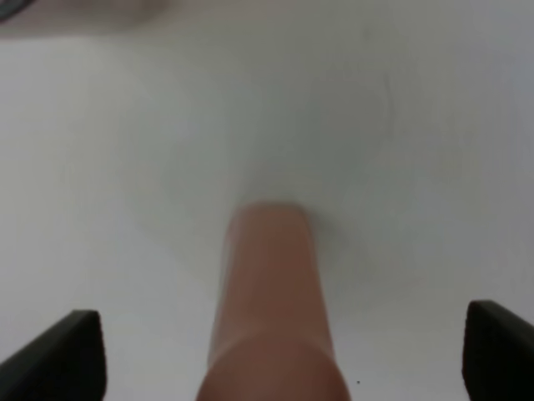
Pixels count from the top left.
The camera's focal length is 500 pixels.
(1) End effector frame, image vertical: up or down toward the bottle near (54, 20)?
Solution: Up
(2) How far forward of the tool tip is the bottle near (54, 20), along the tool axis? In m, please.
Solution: 0.060m
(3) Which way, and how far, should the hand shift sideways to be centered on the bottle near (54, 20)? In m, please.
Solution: Left: 0.067m
